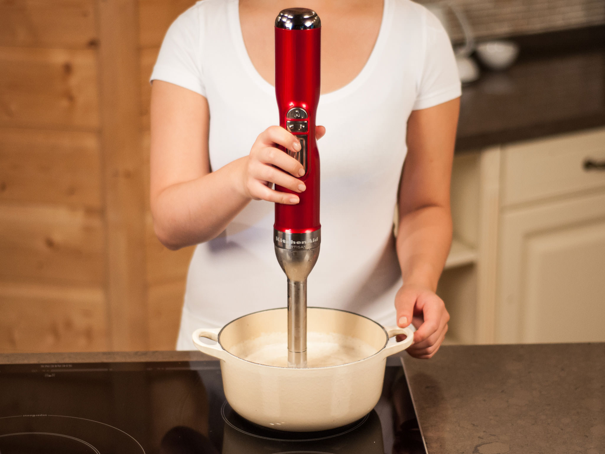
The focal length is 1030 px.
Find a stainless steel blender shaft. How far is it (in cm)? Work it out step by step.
Location: (296, 275)
Opposite edges: (296, 233), (296, 367)
Size in the image = 367 - 233 = 134 px
True size ~ 16.1 cm
Depth = focal length * true size / size in the image = 1030 * 16.1 / 134 = 123.8 cm
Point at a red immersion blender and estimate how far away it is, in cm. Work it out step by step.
Location: (302, 126)
Opposite edges: (297, 8), (297, 366)
Size in the image = 366 - 8 = 358 px
True size ~ 41.8 cm
Depth = focal length * true size / size in the image = 1030 * 41.8 / 358 = 120.3 cm
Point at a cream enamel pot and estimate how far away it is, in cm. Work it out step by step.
Location: (305, 384)
Opposite edges: (198, 349), (411, 344)
Size in the image = sqrt((411 - 198)**2 + (349 - 344)**2) = 213 px
True size ~ 26.1 cm
Depth = focal length * true size / size in the image = 1030 * 26.1 / 213 = 126.2 cm
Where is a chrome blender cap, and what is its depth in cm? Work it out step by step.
Location: (297, 19)
Opposite edges: (275, 19), (320, 20)
Size in the image = sqrt((320 - 275)**2 + (20 - 19)**2) = 45 px
True size ~ 5.1 cm
Depth = focal length * true size / size in the image = 1030 * 5.1 / 45 = 116.7 cm
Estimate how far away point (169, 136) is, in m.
1.709
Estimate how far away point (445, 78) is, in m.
1.822
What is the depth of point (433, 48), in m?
1.816
